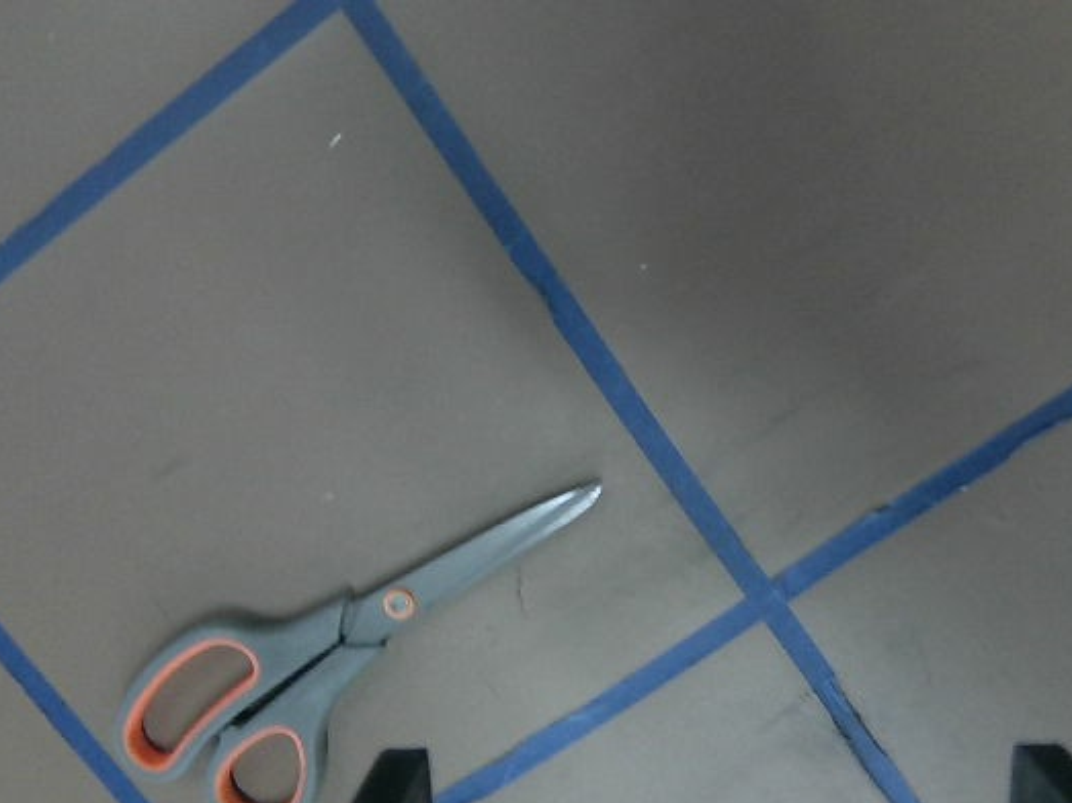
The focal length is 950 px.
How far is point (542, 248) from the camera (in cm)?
31.1
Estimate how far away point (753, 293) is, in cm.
31.2
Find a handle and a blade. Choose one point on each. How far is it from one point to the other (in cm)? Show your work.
Handle: at (273, 650), depth ~ 32.8 cm
Blade: at (460, 568), depth ~ 32.3 cm
Difference across the image ~ 7.1 cm
Depth difference = 32.8 - 32.3 = 0.5 cm
Straight-line distance = sqrt(difference across the image**2 + depth difference**2) = sqrt(7.1**2 + 0.5**2) = 7.1 cm
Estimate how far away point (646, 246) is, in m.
0.310
